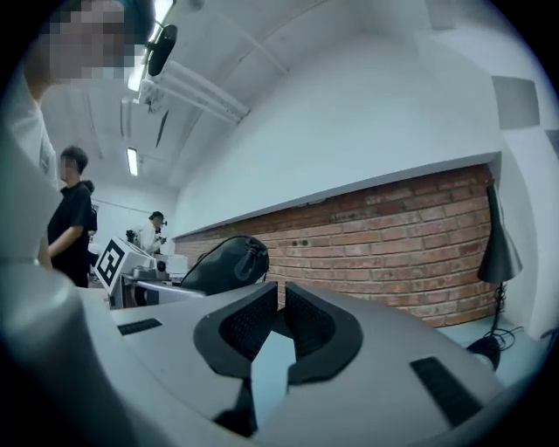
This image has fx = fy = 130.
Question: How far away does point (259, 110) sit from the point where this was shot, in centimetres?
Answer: 131.5

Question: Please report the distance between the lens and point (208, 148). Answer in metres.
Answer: 2.399

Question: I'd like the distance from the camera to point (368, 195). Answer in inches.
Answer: 23.2

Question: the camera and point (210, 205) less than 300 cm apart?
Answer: Yes.

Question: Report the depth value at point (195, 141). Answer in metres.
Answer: 2.224

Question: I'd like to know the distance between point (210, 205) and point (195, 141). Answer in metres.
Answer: 1.782

